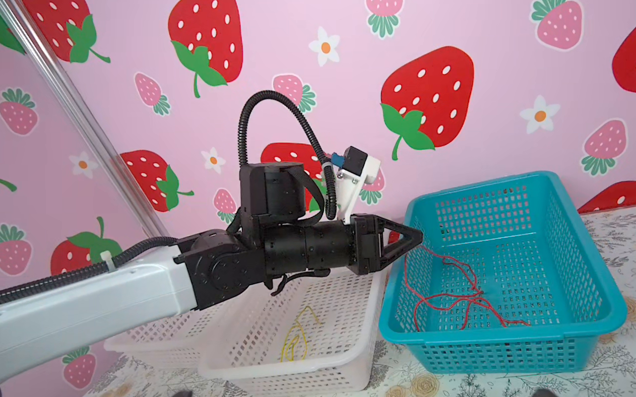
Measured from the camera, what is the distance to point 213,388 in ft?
1.971

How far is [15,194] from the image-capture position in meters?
0.798

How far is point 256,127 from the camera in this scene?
0.799m

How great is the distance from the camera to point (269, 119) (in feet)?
2.548

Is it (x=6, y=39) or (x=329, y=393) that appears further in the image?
(x=6, y=39)

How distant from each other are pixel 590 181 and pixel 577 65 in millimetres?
201

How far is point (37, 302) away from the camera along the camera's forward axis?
0.307m

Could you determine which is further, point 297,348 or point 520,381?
point 297,348

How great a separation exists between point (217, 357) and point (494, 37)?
653mm

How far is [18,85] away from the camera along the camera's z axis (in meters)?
0.850

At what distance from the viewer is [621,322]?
27.7 cm

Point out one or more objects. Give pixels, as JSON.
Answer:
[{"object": "yellow cable", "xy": [296, 337]}]

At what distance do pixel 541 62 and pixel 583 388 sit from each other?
469mm

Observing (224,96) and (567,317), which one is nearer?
(567,317)

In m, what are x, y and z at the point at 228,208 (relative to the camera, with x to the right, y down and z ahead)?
(-0.228, 0.028, 0.934)

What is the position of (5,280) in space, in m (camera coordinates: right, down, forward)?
(-0.610, 0.156, 0.754)

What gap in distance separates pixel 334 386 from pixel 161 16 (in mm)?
745

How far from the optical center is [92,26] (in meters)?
0.831
